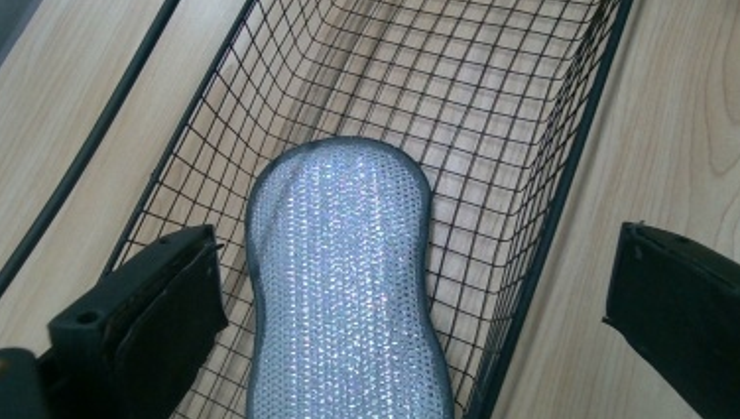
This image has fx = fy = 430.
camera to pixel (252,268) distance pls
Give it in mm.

Approx. 223 millimetres

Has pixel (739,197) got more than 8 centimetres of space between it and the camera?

Yes

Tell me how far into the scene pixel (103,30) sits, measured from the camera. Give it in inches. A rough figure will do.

Approx. 12 inches

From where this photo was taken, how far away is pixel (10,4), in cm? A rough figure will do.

Approx. 39 centimetres

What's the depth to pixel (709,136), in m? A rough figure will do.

Approx. 0.21 metres

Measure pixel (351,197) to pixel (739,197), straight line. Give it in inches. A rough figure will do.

Approx. 7 inches

